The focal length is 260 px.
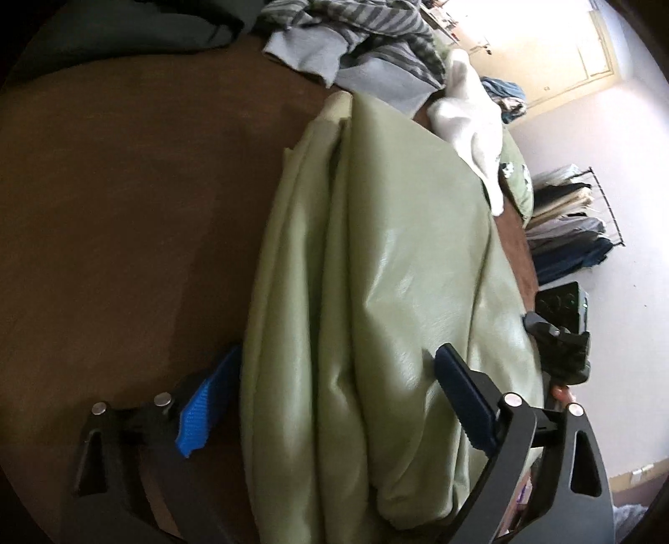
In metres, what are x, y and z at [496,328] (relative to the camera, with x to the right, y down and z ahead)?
(0.106, 0.034, 0.146)

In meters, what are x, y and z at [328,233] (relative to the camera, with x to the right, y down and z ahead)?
(-0.003, -0.017, 0.102)

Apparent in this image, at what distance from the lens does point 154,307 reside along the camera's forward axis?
0.276ft

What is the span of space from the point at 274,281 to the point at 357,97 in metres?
0.112

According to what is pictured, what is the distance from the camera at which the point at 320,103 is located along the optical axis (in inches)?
8.10

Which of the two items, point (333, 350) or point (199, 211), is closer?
point (333, 350)

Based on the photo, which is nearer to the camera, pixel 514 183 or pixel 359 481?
pixel 359 481

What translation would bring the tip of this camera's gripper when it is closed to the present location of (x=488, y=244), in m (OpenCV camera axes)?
(0.120, -0.061, 0.045)

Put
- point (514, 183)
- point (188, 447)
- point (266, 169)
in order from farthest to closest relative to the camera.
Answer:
point (514, 183) → point (266, 169) → point (188, 447)

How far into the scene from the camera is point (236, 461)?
0.272 feet

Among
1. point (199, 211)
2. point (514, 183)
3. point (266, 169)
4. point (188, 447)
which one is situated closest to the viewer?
point (188, 447)

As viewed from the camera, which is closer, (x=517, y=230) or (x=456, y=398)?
(x=456, y=398)

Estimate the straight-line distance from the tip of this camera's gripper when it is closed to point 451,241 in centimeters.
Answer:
8.7

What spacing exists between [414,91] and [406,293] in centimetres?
33.4

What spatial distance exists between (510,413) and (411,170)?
121 millimetres

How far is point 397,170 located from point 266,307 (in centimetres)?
8.8

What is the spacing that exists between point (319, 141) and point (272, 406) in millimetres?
119

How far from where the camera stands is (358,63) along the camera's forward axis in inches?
8.98

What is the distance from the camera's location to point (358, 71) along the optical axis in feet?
0.753

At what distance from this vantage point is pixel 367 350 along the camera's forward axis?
8.5 cm

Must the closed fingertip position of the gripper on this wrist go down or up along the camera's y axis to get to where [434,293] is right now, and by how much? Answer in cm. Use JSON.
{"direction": "up", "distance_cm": 2.7}

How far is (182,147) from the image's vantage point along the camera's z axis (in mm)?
108

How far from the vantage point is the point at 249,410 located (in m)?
0.072

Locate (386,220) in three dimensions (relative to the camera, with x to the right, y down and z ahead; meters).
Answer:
(0.020, -0.023, 0.100)

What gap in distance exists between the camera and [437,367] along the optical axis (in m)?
0.099

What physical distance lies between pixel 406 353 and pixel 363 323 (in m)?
0.021

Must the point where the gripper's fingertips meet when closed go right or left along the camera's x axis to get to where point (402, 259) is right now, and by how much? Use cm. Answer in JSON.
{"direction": "right", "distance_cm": 2.8}
